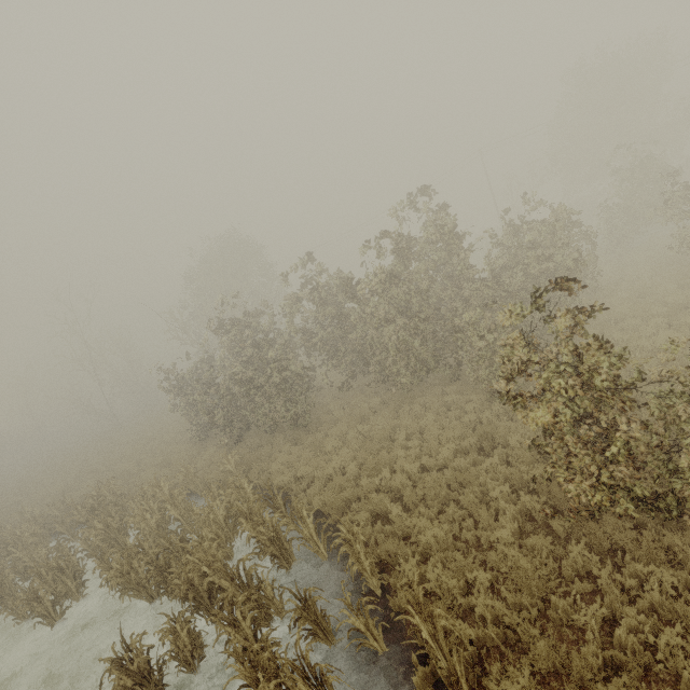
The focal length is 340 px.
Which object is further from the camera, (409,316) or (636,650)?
(409,316)

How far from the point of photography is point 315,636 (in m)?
6.38

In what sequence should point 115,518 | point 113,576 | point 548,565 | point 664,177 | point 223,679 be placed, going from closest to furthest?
point 548,565, point 223,679, point 113,576, point 115,518, point 664,177

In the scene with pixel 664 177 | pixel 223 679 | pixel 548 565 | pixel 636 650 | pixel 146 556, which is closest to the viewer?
pixel 636 650

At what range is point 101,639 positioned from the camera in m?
9.48

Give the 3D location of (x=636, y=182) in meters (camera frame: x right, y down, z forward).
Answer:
(17.83, -9.92, 21.09)

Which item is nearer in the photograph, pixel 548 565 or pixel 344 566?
pixel 548 565

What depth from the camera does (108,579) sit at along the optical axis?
9.34 metres

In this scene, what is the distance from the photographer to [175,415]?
1176 inches

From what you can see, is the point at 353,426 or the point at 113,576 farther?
the point at 353,426

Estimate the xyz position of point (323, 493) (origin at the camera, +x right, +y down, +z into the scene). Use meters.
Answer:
(-0.60, 4.23, 9.85)

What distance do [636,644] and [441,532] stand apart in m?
3.06

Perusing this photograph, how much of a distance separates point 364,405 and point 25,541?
14734 mm

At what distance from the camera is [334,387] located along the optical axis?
19.6 meters

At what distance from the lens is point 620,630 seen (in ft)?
15.4

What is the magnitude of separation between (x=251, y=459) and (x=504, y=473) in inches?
387

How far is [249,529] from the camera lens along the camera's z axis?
8.85m

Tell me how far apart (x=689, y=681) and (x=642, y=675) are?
55cm

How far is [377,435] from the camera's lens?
1184cm

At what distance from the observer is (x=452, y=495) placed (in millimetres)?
8461

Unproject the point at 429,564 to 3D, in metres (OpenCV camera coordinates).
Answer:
(1.57, 4.06, 6.38)

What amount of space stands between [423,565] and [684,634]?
12.1 feet
